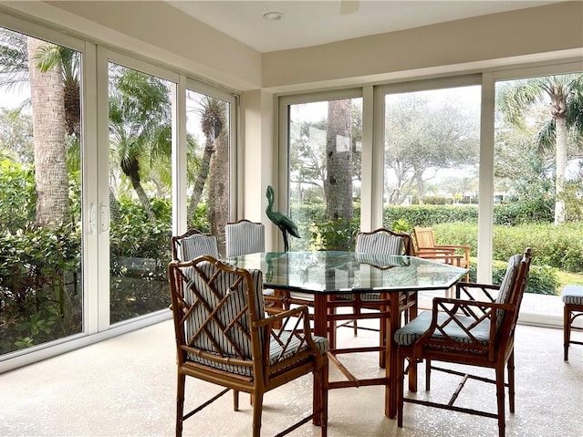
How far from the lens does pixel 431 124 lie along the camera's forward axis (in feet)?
14.7

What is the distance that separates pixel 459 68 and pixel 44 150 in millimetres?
3550

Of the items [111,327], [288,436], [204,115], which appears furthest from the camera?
[204,115]

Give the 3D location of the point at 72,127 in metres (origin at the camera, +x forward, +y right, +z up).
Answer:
(3.40, -1.64, 0.68)

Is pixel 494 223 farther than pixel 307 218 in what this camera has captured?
No

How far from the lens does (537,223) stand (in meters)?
4.09

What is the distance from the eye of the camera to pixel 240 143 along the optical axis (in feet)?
17.2

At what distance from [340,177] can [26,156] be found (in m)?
3.05

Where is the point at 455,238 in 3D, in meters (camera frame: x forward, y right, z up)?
(4.44, 1.60, -0.20)

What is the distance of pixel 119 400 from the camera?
256cm

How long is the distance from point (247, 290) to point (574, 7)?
141 inches

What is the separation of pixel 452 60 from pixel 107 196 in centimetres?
320

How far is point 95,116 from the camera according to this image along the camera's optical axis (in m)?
3.53

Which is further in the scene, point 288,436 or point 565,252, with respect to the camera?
point 565,252

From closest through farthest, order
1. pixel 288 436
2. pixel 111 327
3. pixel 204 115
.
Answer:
pixel 288 436
pixel 111 327
pixel 204 115

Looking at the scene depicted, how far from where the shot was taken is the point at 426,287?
7.34ft

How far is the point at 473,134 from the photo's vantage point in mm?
4314

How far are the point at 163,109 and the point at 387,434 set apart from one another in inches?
131

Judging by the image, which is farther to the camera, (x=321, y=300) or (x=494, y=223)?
(x=494, y=223)

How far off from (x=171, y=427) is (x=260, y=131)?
11.6ft

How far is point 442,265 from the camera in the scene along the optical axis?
299 centimetres

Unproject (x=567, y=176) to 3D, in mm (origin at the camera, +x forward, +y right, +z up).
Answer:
(3961, 2408, 366)

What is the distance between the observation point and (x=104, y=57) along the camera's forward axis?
11.8 feet
